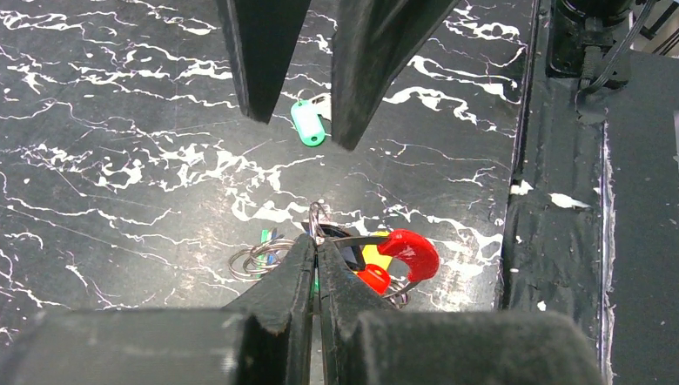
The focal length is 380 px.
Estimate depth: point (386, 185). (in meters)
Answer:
0.318 m.
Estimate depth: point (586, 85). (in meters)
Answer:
0.344 m.
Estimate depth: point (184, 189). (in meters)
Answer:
0.320 m.
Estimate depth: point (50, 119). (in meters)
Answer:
0.358 m.
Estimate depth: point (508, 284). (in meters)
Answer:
0.282 m.
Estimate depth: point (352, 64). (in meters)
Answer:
0.110 m.
